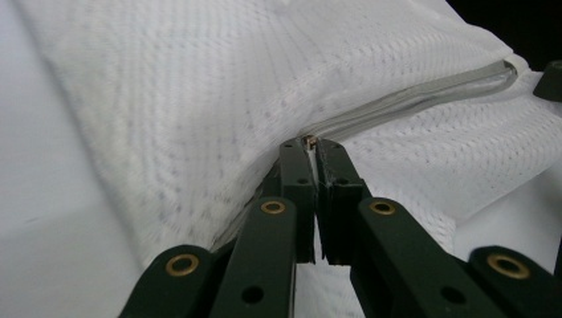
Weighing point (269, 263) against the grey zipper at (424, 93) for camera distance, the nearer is point (269, 263).
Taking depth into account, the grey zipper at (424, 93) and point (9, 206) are 19 cm apart.
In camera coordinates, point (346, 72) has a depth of 14 cm.
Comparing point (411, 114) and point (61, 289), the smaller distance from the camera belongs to point (61, 289).
